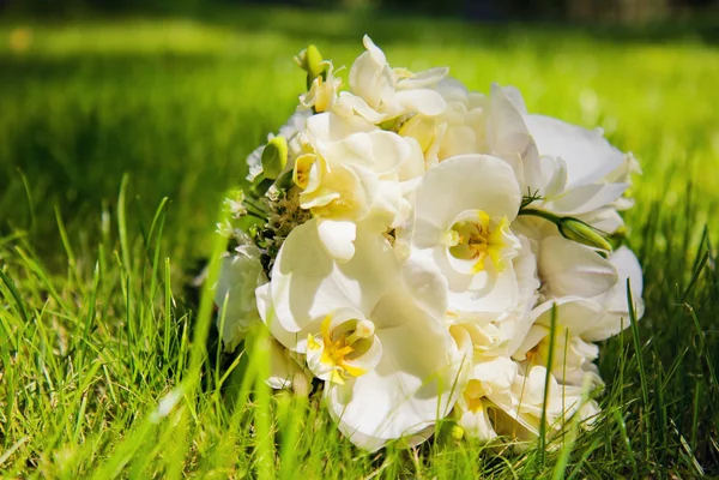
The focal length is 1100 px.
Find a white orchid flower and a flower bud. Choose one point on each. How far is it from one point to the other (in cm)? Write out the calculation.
White orchid flower: pixel (362, 336), depth ≈ 51.3 cm
Flower bud: pixel (582, 233), depth ≈ 54.6 cm
Gap across the image ≈ 12.0 cm
Depth gap = 54.6 - 51.3 = 3.3 cm
Total distance = √(gap across the image² + depth gap²) = √(12.0² + 3.3²) = 12.4 cm
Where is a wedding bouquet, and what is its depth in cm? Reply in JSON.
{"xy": [431, 256], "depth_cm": 52.5}
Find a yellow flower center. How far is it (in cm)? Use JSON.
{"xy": [343, 346], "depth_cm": 52.3}
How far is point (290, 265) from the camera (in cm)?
51.8
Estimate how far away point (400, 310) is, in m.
0.524
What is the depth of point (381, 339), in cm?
52.5
